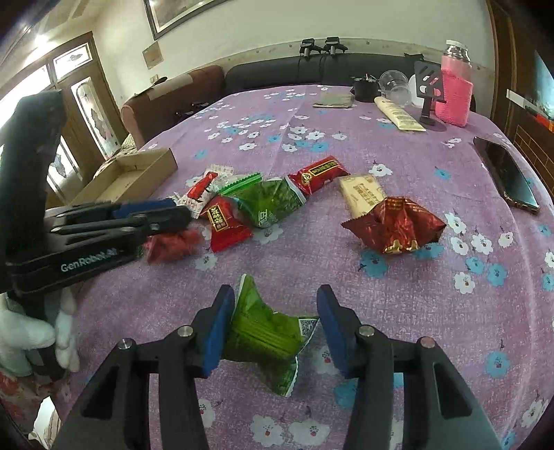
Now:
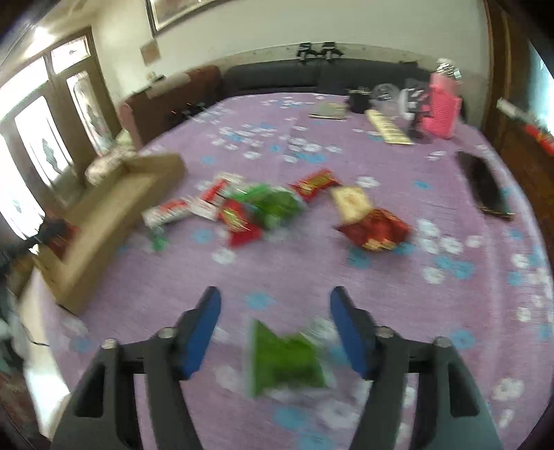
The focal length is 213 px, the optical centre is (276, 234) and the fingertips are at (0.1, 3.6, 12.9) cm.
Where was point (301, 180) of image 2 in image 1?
[300, 169]
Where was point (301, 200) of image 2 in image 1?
[299, 192]
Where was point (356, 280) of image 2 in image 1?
[370, 292]
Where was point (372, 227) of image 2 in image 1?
[389, 222]
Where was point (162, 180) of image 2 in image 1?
[146, 177]
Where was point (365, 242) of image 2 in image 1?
[380, 242]
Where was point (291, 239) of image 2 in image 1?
[287, 239]
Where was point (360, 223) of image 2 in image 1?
[374, 217]
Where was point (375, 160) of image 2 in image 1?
[387, 147]
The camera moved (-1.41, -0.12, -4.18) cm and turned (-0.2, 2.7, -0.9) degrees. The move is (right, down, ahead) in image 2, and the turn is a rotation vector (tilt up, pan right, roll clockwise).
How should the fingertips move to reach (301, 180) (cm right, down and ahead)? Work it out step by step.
Match in image 1: (300, 169)
Lens distortion: too large to triangulate
Estimated depth ≈ 24.8 cm
Right of the camera = (x - centre x) × depth / focal length = (301 - 276) × 24.8 / 213 = 2.9 cm
Down from the camera = (y - centre y) × depth / focal length = (180 - 234) × 24.8 / 213 = -6.3 cm
Offset = (right, down, depth) - fingertips = (2.9, -6.3, 24.8) - (0.1, 3.6, 12.9) = (2.8, -9.9, 11.9) cm
If I closed now, would that point be between the fingertips? no
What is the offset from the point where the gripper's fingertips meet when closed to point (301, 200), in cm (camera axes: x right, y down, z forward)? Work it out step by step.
Match in image 1: (299, 192)
Lens distortion: small
Without the rotation = (299, 192) rotated by (0.2, -2.7, 0.9) degrees = (290, 192)
Disparity in x = 290 - 301 = -11 px
Pixels from centre = 290 - 276 = 14 px
Depth = (focal length × move right - pixels from centre × move ahead) / disparity = (213 × (-1.41) - 14 × (-4.18)) / (-11) = (-300.33 - (-58.52)) / (-11) = -241.81 / (-11) = 22.0 cm
Right of the camera = (x - centre x) × depth / focal length = (301 - 276) × 22.0 / 213 = 2.6 cm
Down from the camera = (y - centre y) × depth / focal length = (200 - 234) × 22.0 / 213 = -3.5 cm
Offset = (right, down, depth) - fingertips = (2.6, -3.5, 22.0) - (0.1, 3.6, 12.9) = (2.5, -7.1, 9.1) cm
If I closed now, would that point be between the fingertips? no
